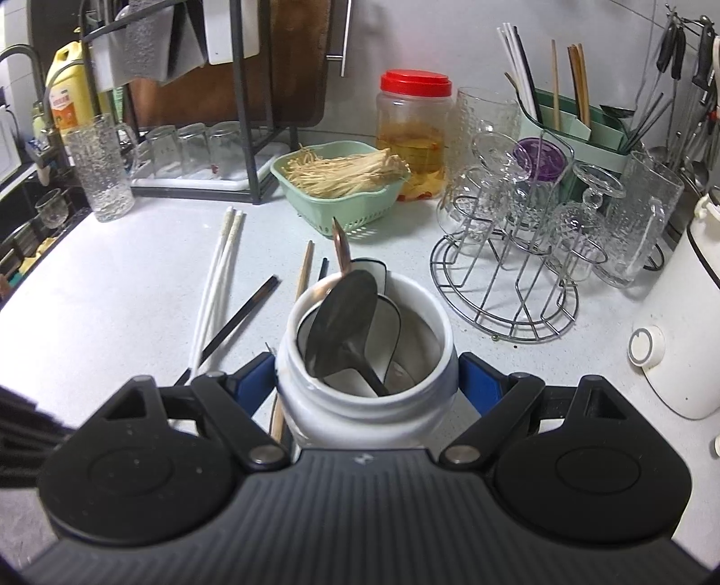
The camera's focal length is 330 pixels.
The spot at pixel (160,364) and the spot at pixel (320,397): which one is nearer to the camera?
It's the spot at pixel (320,397).
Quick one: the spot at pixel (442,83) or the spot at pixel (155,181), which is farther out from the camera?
The spot at pixel (155,181) is the more distant one.
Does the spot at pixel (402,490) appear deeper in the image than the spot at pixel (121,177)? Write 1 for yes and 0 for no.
0
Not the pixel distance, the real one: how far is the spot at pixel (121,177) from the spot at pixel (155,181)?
Somewhere around 60 mm.
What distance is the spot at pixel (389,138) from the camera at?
The spot at pixel (389,138) sits about 393 mm away.
